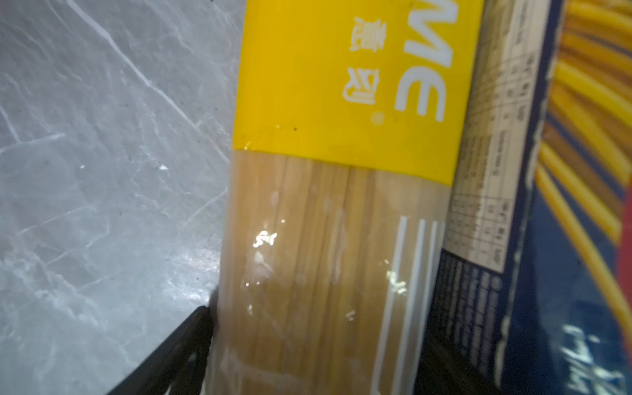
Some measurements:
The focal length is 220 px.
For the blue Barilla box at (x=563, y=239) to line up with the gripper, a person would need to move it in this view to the left.
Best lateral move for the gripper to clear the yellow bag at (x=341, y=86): left.
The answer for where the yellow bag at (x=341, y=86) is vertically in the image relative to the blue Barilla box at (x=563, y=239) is up.
